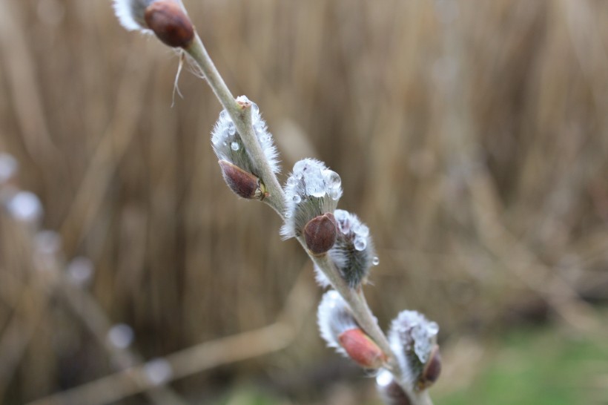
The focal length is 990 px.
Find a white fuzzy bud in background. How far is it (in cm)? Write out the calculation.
Pixel: (309, 195)
Edge pixels: (286, 238), (325, 165)
Apparent span = √((325 − 286)² + (238 − 165)²) = 83 px
Physical span ≈ 1.1 cm
Distance from the camera = focal length × physical span / apparent span = 990 × 1.1 / 83 = 13.1 cm
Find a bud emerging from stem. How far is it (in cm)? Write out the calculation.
Pixel: (347, 332)
Edge pixels: (321, 300), (377, 368)
Apparent span = √((377 − 321)² + (368 − 300)²) = 88 px
Physical span ≈ 1.3 cm
Distance from the camera = focal length × physical span / apparent span = 990 × 1.3 / 88 = 14.6 cm
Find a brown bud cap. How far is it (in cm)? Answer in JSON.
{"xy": [362, 348], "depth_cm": 14.8}
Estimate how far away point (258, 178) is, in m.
0.139
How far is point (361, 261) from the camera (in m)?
0.147
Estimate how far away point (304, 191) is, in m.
0.137
